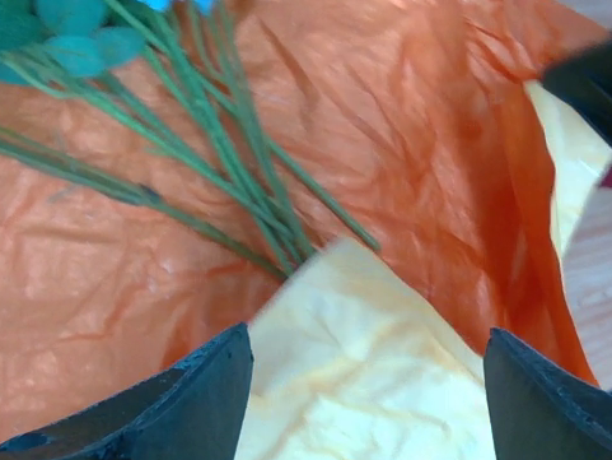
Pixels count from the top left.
the orange-yellow paper at <19, 292> lateral offset from jaws: Left 19.2 centimeters
the orange-yellow paper at <19, 292> z-depth: 29.9 centimeters
